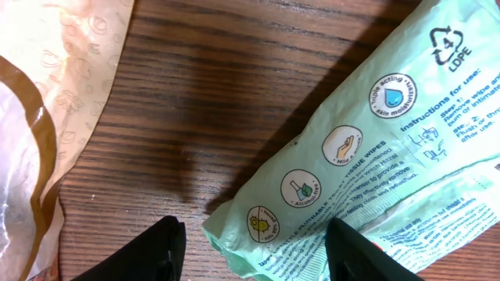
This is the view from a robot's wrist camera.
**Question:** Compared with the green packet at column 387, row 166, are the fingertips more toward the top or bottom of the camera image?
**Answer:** The fingertips are closer to the bottom edge than the green packet at column 387, row 166.

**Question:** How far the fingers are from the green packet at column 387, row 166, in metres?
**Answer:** Measured from the fingertips, the green packet at column 387, row 166 is 0.05 metres away.

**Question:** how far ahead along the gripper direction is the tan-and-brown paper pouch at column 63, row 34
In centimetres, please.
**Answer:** The approach depth from the fingertips to the tan-and-brown paper pouch at column 63, row 34 is about 1 centimetre.

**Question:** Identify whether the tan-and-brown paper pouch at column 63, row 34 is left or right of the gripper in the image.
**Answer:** Relative to my fingers, the tan-and-brown paper pouch at column 63, row 34 is on my left.

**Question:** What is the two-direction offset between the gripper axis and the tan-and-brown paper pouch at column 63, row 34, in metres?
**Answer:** Aligning the claw with the tan-and-brown paper pouch at column 63, row 34 in gripper coordinates takes 0.06 metres to the left and 0.07 metres up.

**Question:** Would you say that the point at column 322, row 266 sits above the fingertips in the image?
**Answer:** No.

